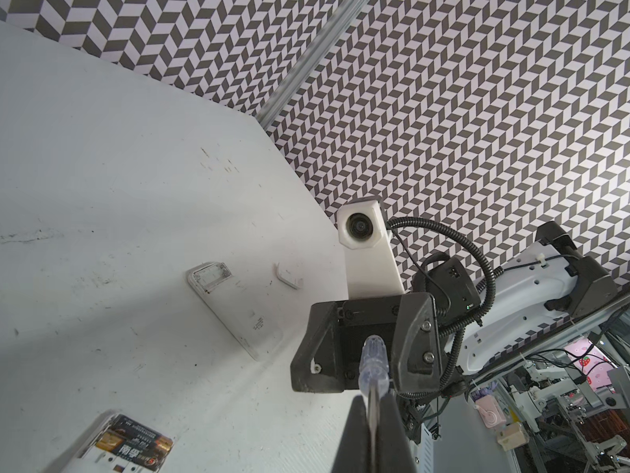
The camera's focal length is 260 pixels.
Which has the larger distance to the camera, the spot at (560, 20) or the spot at (101, 428)?
a) the spot at (101, 428)
b) the spot at (560, 20)

b) the spot at (560, 20)

How far away from the viewer does the spot at (464, 53) sit?
a) 131.4 centimetres
b) 62.5 centimetres

b) 62.5 centimetres

What is the depth value of the spot at (580, 134)?
a) 55.0 centimetres
b) 21.5 centimetres
c) 34.4 centimetres
d) 88.0 centimetres

a) 55.0 centimetres

Camera distance of the spot at (619, 310)?
a) 32.1 centimetres
b) 51.3 centimetres
c) 20.1 centimetres

b) 51.3 centimetres

What's the z-distance of the spot at (299, 228) from the camera?
a) 20.3 centimetres
b) 63.1 centimetres
c) 35.8 centimetres

b) 63.1 centimetres

dist the spot at (299, 228) to the spot at (580, 134)?
a) 70.5 centimetres
b) 35.0 centimetres

a) 70.5 centimetres

